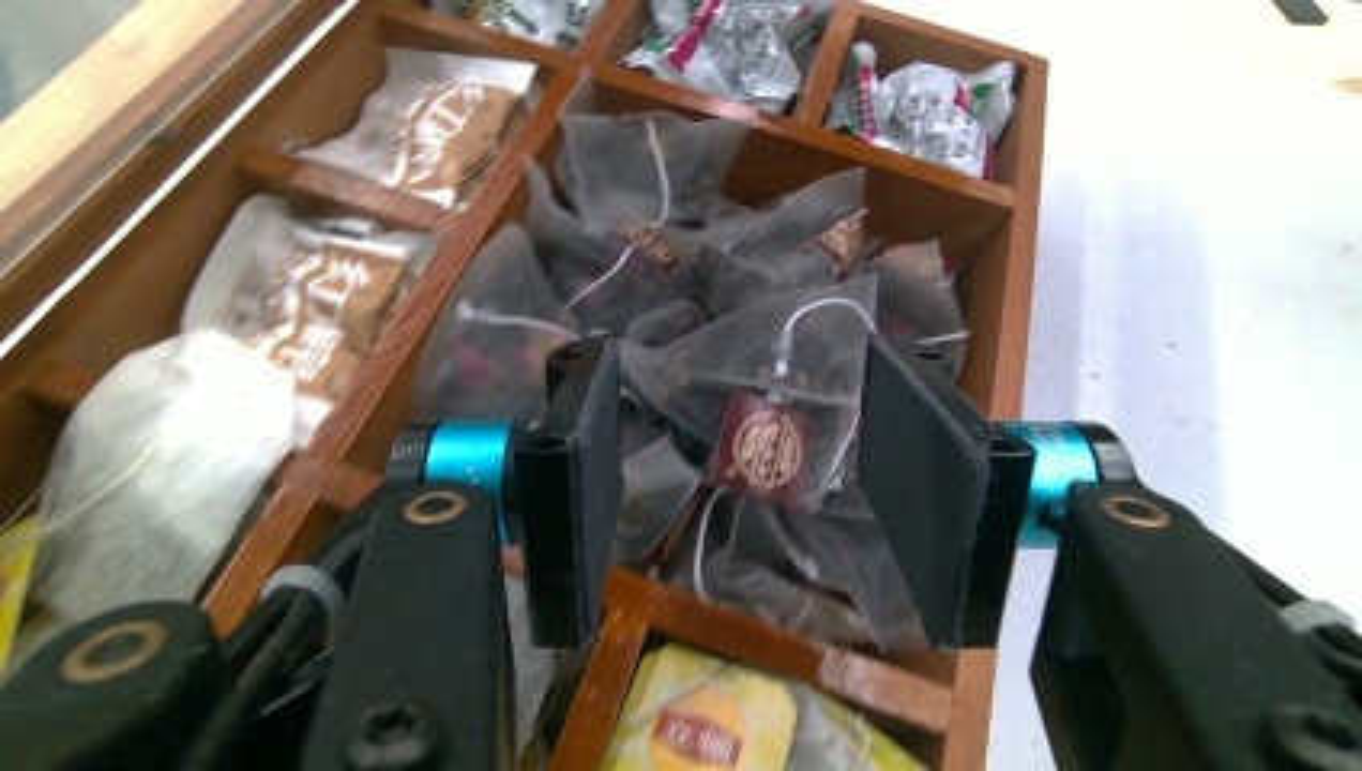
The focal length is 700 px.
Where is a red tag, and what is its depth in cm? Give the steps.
Pixel: (759, 464)
Edge pixels: (752, 494), (783, 406)
Size in pixels = √((783 - 752)² + (494 - 406)²) = 93 px
Actual size ≈ 2.0 cm
Distance = focal length × actual size / size in pixels = 700 × 2.0 / 93 = 15.1 cm
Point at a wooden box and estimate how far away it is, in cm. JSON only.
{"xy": [117, 313], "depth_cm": 14.2}
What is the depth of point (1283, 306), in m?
0.24
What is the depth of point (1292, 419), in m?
0.22
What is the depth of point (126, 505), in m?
0.12
